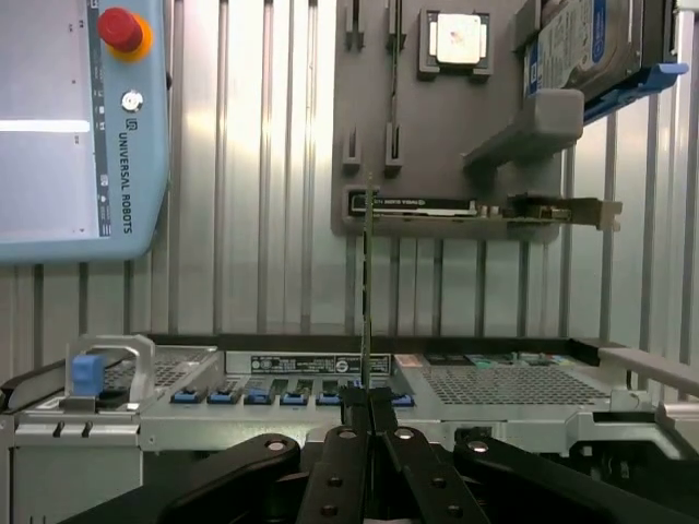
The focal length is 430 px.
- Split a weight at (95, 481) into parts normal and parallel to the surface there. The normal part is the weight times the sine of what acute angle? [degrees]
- 87°
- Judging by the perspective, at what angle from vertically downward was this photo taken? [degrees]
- 3°
